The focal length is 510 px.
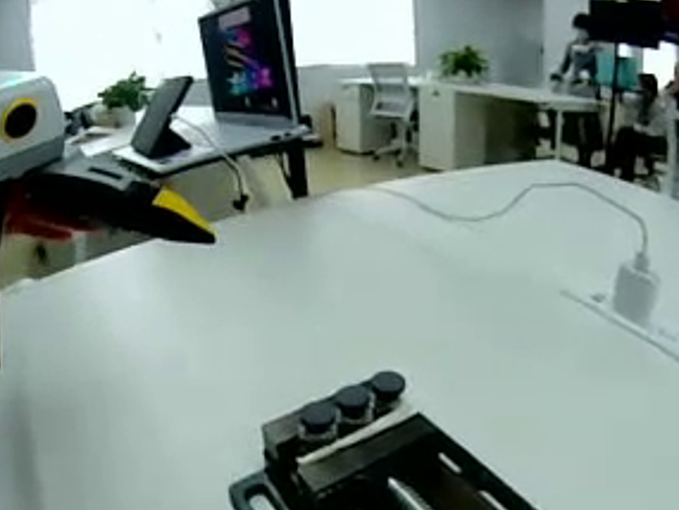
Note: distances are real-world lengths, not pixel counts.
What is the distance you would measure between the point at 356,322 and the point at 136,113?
10.037 feet

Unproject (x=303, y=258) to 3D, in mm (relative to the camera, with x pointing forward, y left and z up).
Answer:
(594, 41, -4)

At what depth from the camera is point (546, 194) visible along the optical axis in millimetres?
857

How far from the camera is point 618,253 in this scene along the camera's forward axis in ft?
2.003

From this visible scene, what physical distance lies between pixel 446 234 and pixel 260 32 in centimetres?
46.9

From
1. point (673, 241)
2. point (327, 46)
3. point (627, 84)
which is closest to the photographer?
point (673, 241)

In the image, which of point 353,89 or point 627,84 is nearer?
point 627,84

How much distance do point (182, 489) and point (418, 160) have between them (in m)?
4.334

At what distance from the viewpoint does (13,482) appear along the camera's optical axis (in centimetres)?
27.3

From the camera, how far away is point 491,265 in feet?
1.853

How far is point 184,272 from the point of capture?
0.582 m

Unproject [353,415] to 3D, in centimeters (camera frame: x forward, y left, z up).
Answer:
(25.4, -0.8, -8.3)

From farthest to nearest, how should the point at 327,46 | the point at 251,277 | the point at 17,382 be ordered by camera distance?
the point at 327,46, the point at 251,277, the point at 17,382

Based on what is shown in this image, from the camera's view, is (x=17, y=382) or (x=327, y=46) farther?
(x=327, y=46)

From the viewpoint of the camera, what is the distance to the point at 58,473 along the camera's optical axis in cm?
28.4

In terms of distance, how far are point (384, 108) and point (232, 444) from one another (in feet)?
14.062

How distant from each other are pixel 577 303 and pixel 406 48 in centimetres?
513.7

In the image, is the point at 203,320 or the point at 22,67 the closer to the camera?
the point at 203,320

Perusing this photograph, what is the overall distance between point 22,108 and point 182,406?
9.41 inches

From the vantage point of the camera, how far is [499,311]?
465 millimetres

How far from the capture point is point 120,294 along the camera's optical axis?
21.23 inches

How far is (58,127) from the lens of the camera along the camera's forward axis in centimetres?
28.6

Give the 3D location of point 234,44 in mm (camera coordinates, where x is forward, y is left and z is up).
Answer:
(883, 188, 406)
